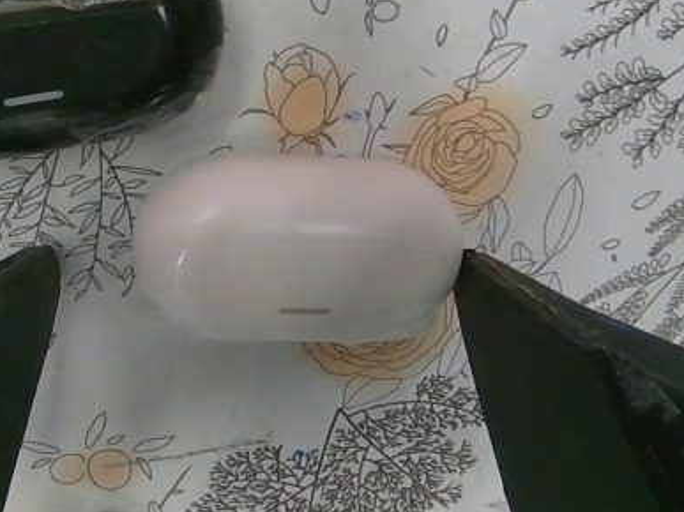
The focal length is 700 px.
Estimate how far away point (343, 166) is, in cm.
14.0
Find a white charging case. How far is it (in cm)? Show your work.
Position in the image: (255, 248)
Opposite edges: (133, 243), (460, 254)
Size in pixels = sqrt((460 - 133)^2 + (254 - 243)^2) = 327 px
Real size ≈ 6.7 cm
Distance from the camera = focal length * real size / size in pixels = 700 * 6.7 / 327 = 14.3 cm
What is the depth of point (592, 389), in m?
0.091
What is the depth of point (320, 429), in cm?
17.6
